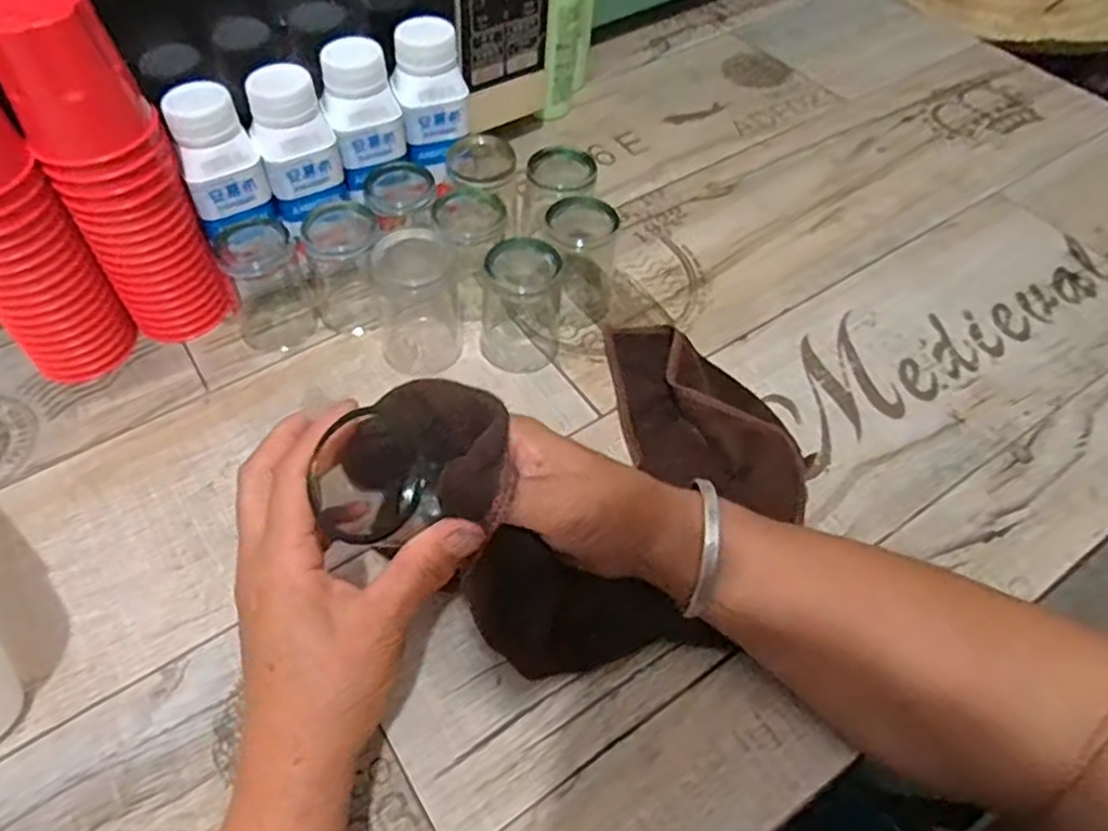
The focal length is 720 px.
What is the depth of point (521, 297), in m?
0.433
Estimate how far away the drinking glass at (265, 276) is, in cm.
46.9
